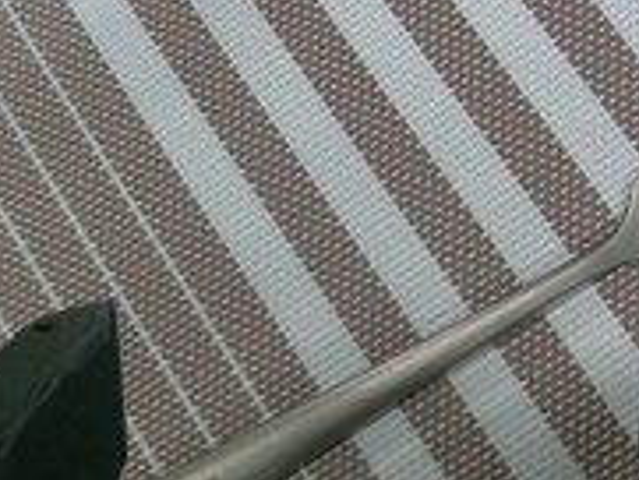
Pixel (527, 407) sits 15.0 centimetres from the camera.
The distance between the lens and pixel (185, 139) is 16.8 centimetres.
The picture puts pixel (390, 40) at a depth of 16.6 centimetres.
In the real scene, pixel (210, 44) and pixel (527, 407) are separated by 10.2 centimetres, point to point.
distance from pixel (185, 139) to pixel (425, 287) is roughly 6.1 centimetres
